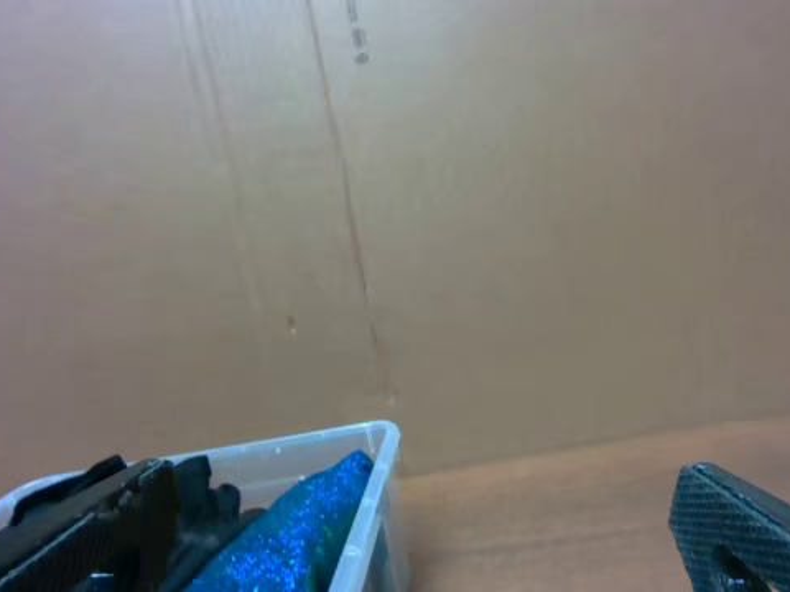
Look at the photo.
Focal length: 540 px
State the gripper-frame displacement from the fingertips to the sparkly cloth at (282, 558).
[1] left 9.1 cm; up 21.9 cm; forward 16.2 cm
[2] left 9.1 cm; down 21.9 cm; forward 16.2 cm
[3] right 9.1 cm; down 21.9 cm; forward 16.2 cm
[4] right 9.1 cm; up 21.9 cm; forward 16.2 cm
[2] left 9.1 cm; down 21.9 cm; forward 16.2 cm
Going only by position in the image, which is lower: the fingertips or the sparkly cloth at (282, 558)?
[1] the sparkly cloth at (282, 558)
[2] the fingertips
[1] the sparkly cloth at (282, 558)
